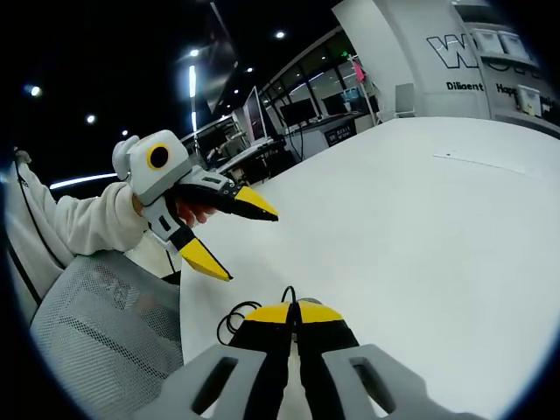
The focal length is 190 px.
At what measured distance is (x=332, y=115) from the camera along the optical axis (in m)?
2.447

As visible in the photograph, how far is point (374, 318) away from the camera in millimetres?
125

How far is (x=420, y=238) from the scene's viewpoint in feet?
0.556

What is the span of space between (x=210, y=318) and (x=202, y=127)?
5256mm

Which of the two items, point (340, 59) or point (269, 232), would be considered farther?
point (340, 59)

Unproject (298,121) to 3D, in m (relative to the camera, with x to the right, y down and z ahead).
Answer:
(0.160, -1.418, 2.548)

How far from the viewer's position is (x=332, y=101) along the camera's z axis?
2.671 meters

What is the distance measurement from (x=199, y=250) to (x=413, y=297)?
188 mm

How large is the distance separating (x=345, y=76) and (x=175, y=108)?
12.089 feet

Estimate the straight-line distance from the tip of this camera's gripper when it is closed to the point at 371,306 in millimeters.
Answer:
72

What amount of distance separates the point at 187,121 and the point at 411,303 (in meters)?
5.415

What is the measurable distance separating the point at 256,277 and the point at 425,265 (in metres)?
0.202

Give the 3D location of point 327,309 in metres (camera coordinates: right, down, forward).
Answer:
(0.022, 0.052, 0.091)

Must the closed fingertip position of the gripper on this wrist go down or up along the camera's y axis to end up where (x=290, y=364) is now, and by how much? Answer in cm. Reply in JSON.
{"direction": "down", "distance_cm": 6.2}

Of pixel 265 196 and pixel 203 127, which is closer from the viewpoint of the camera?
pixel 265 196

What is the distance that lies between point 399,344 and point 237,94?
17.158 feet

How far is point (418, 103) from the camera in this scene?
1.398 metres

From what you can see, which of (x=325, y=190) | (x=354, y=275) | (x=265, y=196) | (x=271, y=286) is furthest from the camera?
(x=265, y=196)

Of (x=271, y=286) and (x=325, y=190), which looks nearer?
(x=271, y=286)

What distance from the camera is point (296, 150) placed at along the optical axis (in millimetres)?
2397

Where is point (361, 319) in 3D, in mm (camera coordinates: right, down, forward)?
(62, 89, 130)

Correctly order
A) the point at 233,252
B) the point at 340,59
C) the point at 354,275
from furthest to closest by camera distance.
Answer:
1. the point at 340,59
2. the point at 233,252
3. the point at 354,275

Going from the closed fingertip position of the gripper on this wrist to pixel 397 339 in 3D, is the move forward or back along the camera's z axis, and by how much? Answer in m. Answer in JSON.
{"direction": "back", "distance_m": 0.026}

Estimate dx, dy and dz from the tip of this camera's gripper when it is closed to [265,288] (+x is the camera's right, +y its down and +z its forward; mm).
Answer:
(-31, 27, 85)

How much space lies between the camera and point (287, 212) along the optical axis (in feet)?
1.186

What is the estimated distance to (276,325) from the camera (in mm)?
75

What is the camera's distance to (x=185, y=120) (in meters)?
3.877
